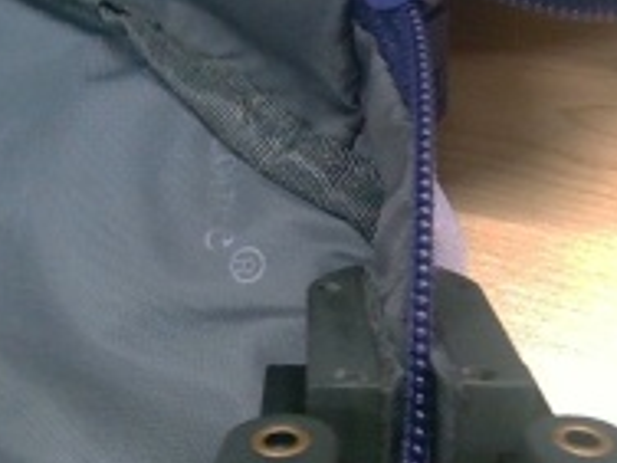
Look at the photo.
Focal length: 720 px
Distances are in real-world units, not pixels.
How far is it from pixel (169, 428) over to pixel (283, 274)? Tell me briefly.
It's about 29 millimetres.

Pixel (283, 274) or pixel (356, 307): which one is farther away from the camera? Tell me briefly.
Pixel (283, 274).

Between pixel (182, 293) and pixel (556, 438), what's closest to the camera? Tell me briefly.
Pixel (556, 438) is closer to the camera.

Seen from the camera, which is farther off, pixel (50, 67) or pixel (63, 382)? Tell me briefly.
Pixel (50, 67) is the more distant one.

